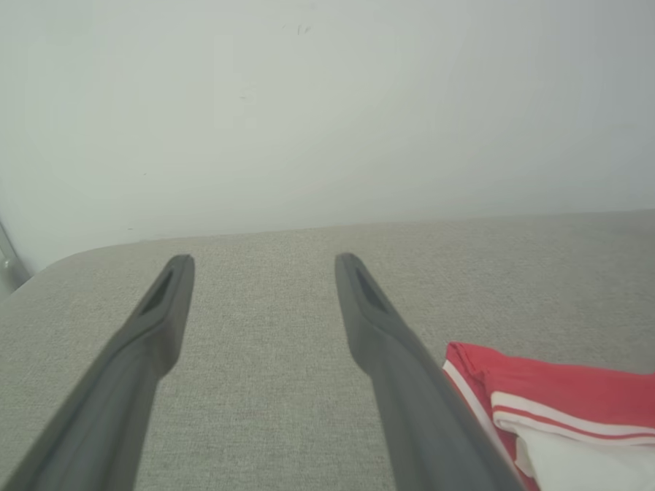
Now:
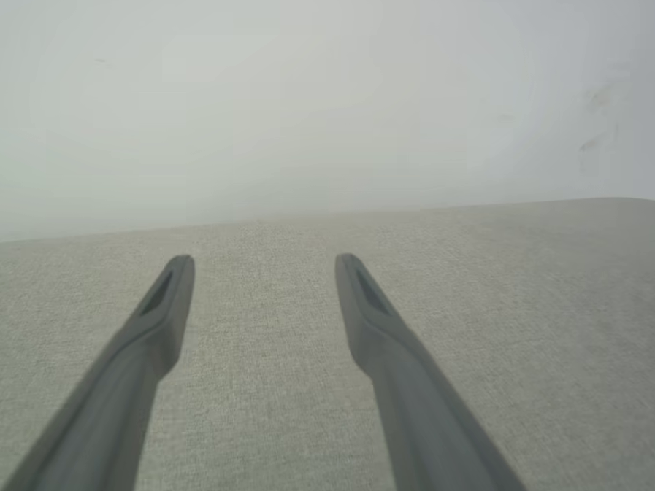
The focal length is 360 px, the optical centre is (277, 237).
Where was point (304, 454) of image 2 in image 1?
hidden
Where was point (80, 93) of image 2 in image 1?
[221, 120]
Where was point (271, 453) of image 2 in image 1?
hidden
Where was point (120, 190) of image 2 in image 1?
[247, 199]
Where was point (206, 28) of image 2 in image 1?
[326, 61]
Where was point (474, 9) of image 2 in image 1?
[584, 21]
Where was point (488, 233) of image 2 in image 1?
[601, 235]
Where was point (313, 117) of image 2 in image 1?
[420, 131]
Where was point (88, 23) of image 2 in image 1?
[232, 64]
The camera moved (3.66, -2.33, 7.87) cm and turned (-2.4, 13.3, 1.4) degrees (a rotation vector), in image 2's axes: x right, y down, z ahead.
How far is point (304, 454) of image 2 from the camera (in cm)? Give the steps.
Same point in image 1: hidden, so can't triangulate
Depth by eye ≈ 18.8 cm
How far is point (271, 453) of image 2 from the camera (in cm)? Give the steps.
Same point in image 1: hidden, so can't triangulate
Depth by eye ≈ 18.8 cm
